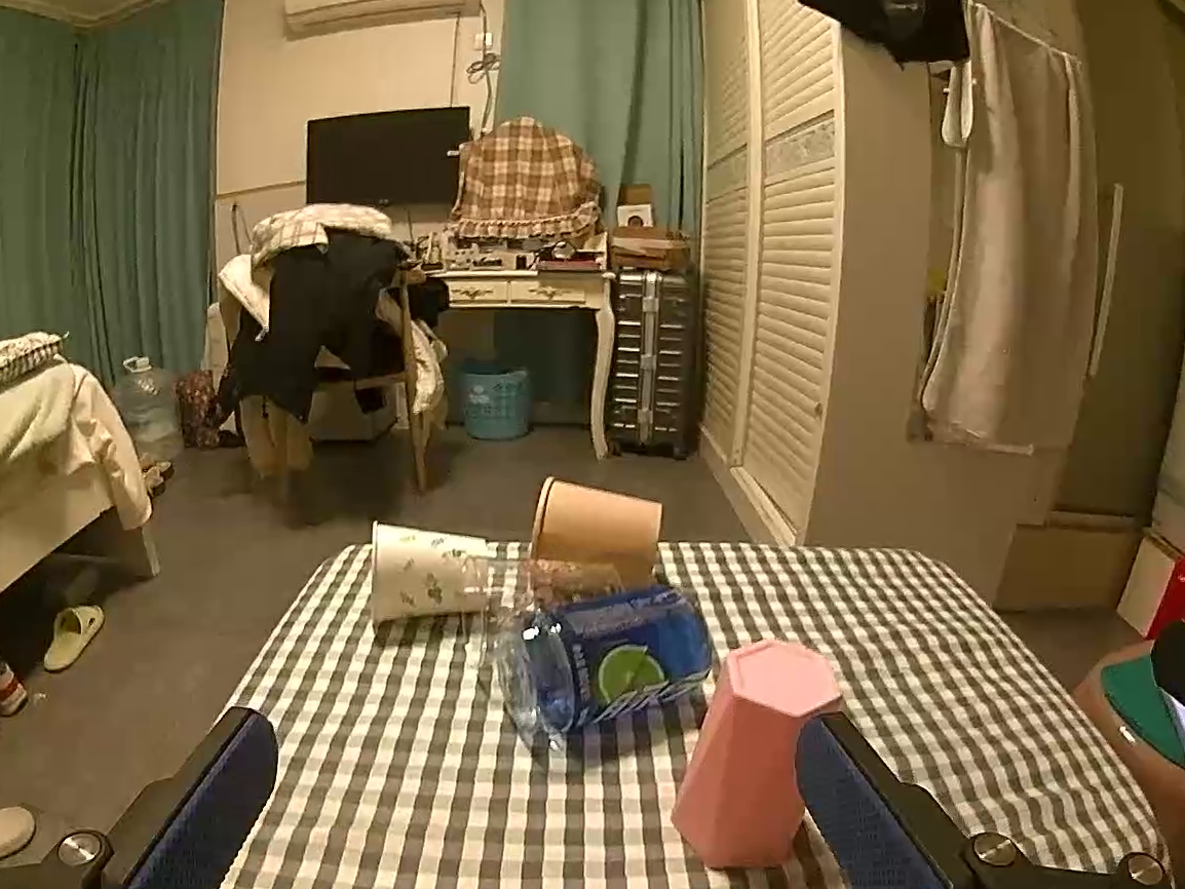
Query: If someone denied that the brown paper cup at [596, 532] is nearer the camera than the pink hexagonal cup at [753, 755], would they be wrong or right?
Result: right
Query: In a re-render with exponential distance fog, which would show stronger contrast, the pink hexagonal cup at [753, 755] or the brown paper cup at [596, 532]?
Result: the pink hexagonal cup
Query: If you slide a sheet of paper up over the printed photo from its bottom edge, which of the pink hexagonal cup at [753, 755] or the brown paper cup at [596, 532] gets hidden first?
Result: the pink hexagonal cup
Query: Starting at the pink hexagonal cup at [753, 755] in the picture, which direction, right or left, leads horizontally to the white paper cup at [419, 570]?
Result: left
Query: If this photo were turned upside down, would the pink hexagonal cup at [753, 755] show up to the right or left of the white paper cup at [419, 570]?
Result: left
